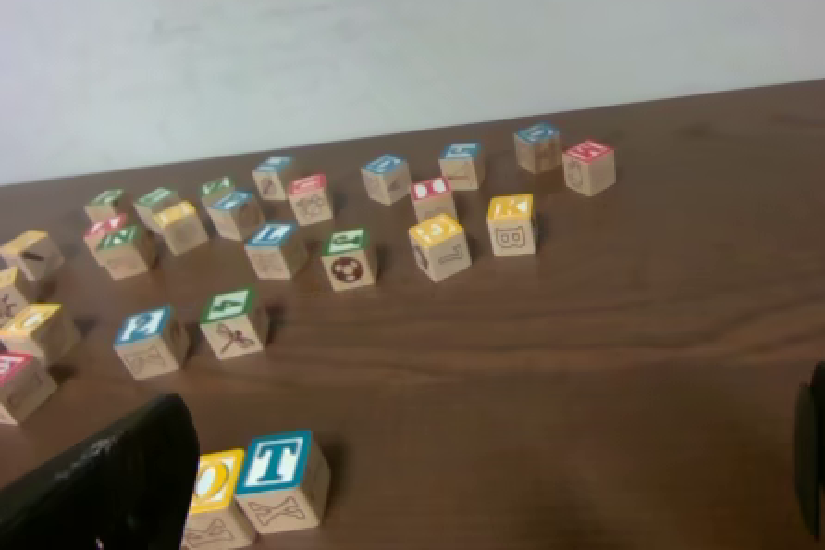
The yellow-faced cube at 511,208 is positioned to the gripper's right.
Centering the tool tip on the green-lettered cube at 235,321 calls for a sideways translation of fifteen centimetres to the left.
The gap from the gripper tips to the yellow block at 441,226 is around thirty-two centimetres.
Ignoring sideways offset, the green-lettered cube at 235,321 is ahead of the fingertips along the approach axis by twenty-three centimetres.
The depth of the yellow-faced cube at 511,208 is forty-one centimetres.
